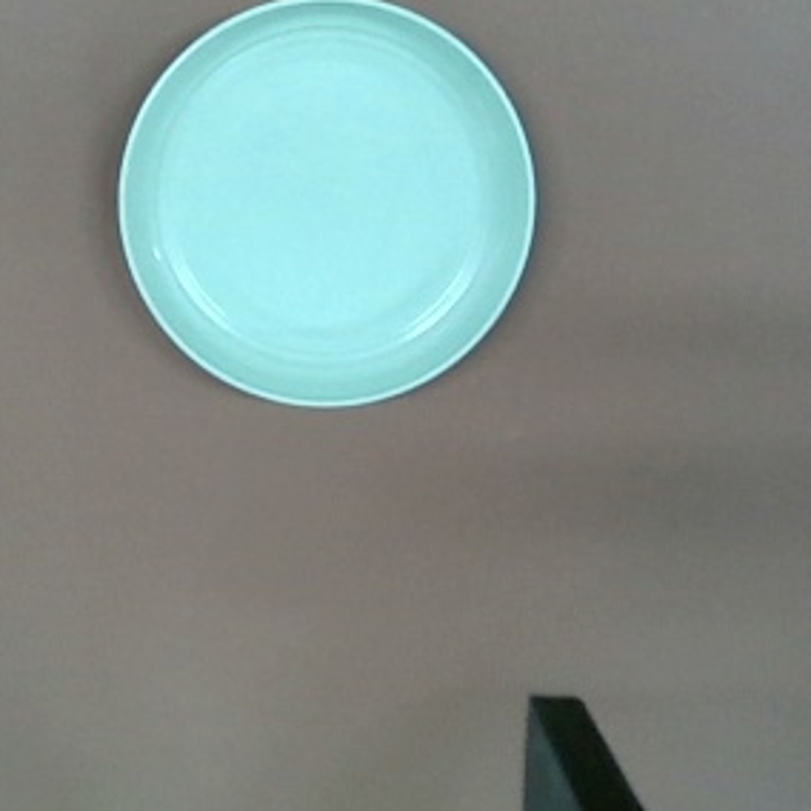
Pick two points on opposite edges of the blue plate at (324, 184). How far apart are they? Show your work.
Real size ≈ 19.7 cm
Edges: (121, 201), (532, 201)
Size in pixels = 532 - 121 = 411 px
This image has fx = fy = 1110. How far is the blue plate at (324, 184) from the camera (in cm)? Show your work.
Depth = focal length · real size / size in pixels = 1110 · 19.7 / 411 = 53.2 cm
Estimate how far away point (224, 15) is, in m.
0.53
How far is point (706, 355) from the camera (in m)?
0.57
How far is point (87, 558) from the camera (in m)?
0.60
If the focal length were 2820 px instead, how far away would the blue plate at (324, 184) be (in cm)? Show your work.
Depth = focal length · real size / size in pixels = 2820 · 19.7 / 411 = 135.2 cm
